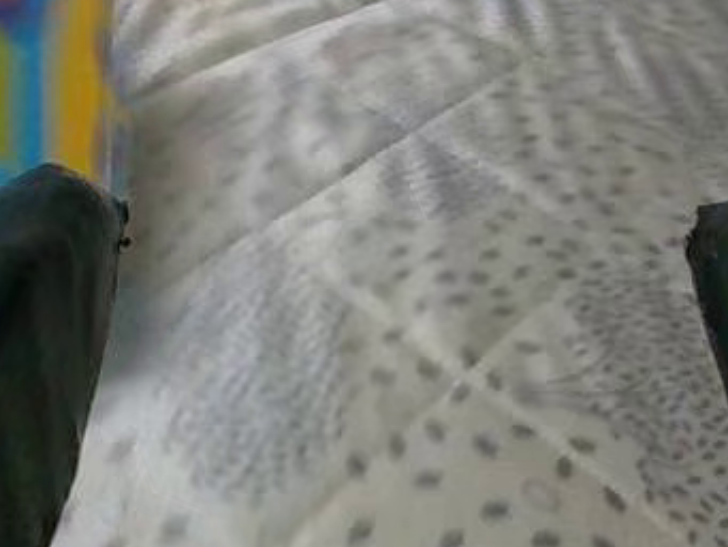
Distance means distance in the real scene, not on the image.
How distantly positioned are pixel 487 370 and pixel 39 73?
17.7 centimetres

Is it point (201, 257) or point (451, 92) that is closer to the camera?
point (201, 257)

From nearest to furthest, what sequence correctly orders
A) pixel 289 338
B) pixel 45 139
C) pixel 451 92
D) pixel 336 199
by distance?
pixel 45 139 < pixel 289 338 < pixel 336 199 < pixel 451 92

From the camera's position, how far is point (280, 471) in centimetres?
27.2

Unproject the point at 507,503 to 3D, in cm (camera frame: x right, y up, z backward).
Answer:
(4.4, -6.9, -27.5)

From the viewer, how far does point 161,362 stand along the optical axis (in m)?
0.294

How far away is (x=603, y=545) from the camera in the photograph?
0.270 m

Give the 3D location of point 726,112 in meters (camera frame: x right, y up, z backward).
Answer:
(0.188, 0.084, -0.445)

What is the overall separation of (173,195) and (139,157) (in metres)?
0.028

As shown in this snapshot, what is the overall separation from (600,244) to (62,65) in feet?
0.730

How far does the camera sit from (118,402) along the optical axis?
0.281 meters

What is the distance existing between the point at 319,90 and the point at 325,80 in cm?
1.1

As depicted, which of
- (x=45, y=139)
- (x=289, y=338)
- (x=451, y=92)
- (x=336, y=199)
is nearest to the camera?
(x=45, y=139)

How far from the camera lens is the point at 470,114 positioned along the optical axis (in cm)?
41.3

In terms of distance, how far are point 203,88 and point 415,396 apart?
0.619 feet

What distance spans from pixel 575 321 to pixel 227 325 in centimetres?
12.9

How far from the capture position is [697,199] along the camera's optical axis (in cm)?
38.9

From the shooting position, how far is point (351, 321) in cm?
31.5

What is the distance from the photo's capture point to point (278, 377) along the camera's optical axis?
295mm

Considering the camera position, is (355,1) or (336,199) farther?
(355,1)

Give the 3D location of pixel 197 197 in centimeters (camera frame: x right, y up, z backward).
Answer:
(-6.8, 3.1, -35.0)

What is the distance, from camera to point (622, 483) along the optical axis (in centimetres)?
28.5

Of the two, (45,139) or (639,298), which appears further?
(639,298)
